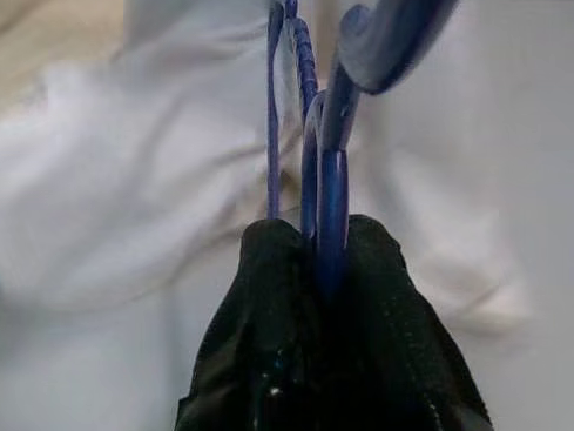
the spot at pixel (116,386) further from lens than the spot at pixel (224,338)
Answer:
Yes
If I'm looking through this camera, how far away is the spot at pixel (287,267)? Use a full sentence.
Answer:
The z-distance from the camera to the spot at pixel (287,267) is 73mm.
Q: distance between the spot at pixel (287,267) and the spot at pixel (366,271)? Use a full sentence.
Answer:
A straight line from the spot at pixel (287,267) to the spot at pixel (366,271) would be 12mm long.
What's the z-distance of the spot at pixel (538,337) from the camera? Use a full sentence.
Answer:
The distance from the camera to the spot at pixel (538,337) is 206mm.
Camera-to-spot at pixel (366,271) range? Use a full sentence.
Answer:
The camera is separated from the spot at pixel (366,271) by 73mm.
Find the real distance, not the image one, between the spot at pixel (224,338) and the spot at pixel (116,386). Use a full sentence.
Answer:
From the spot at pixel (224,338) to the spot at pixel (116,386) it is 133mm.
